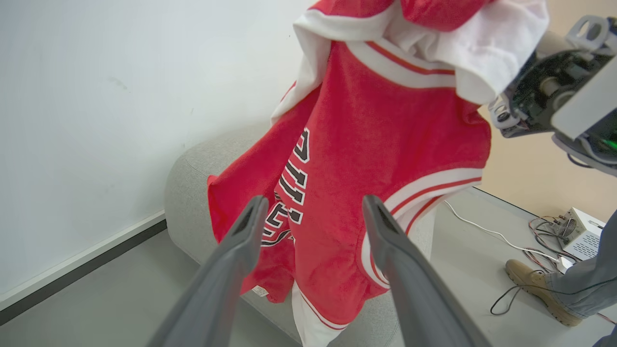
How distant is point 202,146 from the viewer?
0.546 metres

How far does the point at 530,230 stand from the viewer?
1.440 meters

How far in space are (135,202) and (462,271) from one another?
126.3 centimetres

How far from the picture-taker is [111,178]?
51.3 centimetres

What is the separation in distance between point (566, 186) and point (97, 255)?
2.228 m

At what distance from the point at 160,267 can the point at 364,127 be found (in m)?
0.704

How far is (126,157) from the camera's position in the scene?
523mm

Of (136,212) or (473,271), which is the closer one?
(136,212)

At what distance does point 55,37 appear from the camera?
335 mm

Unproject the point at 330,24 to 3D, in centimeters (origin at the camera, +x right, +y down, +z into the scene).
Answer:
(1.2, -8.8, 12.9)

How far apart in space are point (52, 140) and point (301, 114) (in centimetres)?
49.1

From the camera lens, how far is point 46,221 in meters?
0.436

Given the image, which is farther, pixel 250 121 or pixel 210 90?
pixel 250 121

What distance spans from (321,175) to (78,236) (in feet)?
2.064

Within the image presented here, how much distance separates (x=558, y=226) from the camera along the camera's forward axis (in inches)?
58.37

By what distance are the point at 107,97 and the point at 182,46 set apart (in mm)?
194

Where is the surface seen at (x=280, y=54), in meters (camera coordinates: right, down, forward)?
(-0.099, -0.450, 0.814)

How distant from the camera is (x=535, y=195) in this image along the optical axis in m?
1.507

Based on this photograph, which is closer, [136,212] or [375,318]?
[375,318]

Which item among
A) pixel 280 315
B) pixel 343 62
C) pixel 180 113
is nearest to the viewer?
pixel 343 62

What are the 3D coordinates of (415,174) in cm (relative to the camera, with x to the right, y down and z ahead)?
(7.7, -0.7, 17.1)

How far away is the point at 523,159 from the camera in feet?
4.591

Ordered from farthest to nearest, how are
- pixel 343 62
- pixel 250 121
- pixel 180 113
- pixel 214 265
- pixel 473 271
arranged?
pixel 473 271, pixel 250 121, pixel 180 113, pixel 343 62, pixel 214 265
